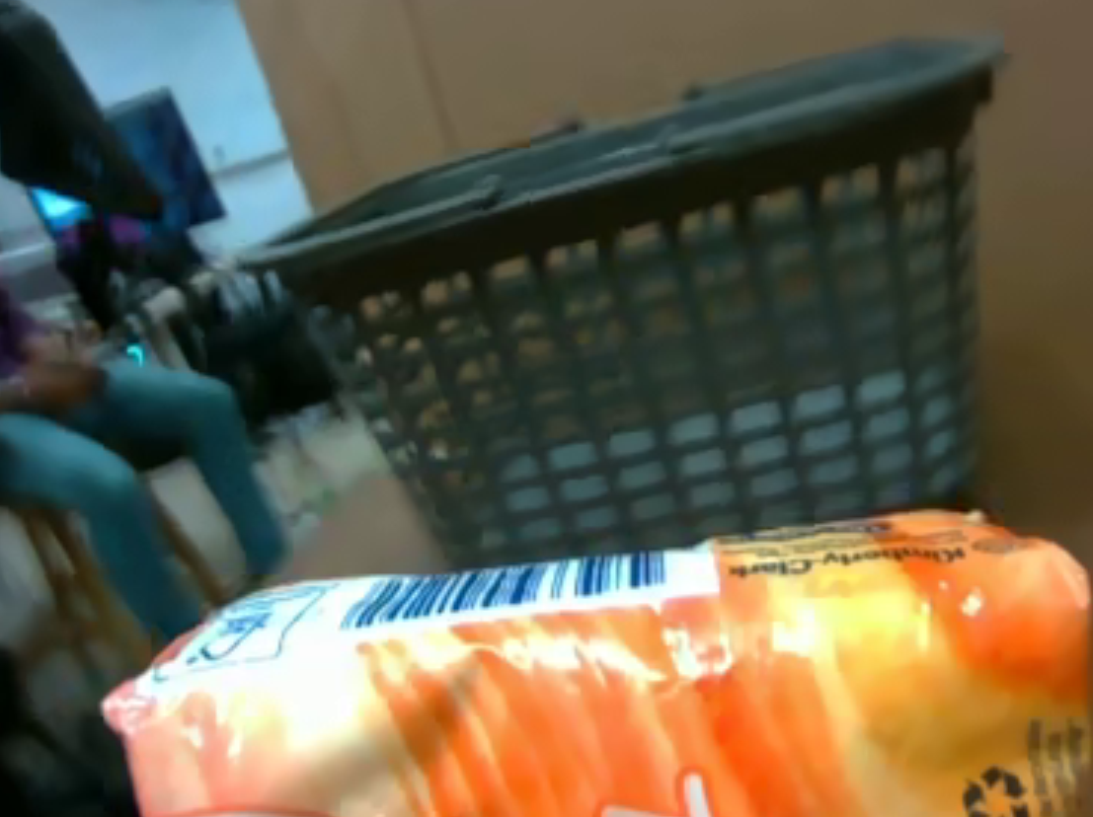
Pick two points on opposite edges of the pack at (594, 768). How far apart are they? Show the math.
Physical size ≈ 6.9 cm
Opposite edges: (131, 768), (1085, 768)
Size in pixels = 1085 - 131 = 954 px
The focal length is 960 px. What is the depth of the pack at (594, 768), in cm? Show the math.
Depth = focal length * physical size / size in pixels = 960 * 6.9 / 954 = 6.9 cm
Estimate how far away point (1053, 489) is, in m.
0.612
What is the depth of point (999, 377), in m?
0.778
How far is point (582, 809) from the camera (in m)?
0.067
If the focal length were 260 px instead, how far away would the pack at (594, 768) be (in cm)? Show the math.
Depth = focal length * physical size / size in pixels = 260 * 6.9 / 954 = 1.9 cm
